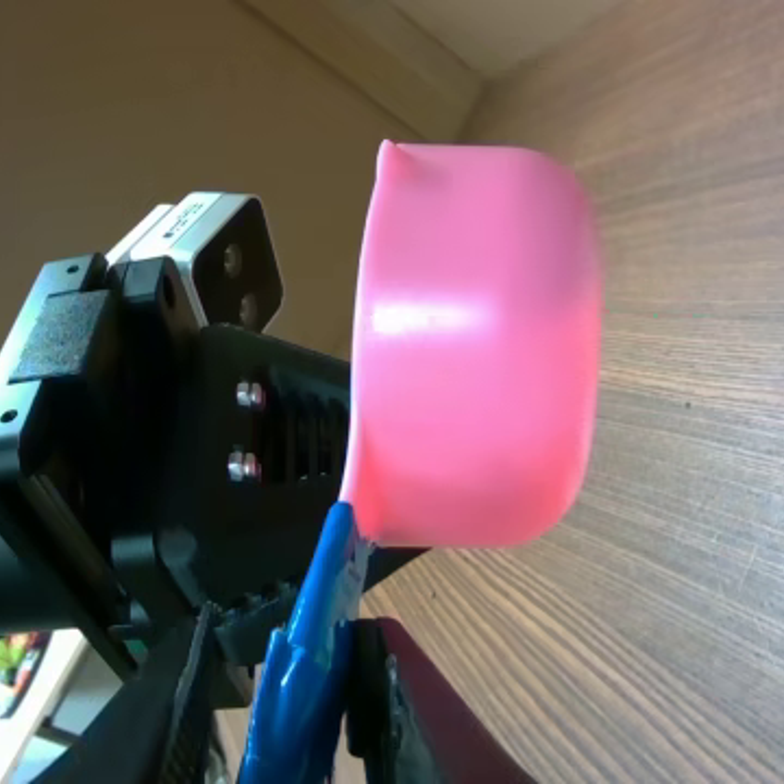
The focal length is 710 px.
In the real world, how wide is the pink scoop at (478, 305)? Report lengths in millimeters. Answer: 36 millimeters
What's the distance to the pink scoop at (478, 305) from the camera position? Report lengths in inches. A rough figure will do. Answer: 4 inches
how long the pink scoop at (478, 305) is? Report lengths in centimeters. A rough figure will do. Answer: 7 centimeters
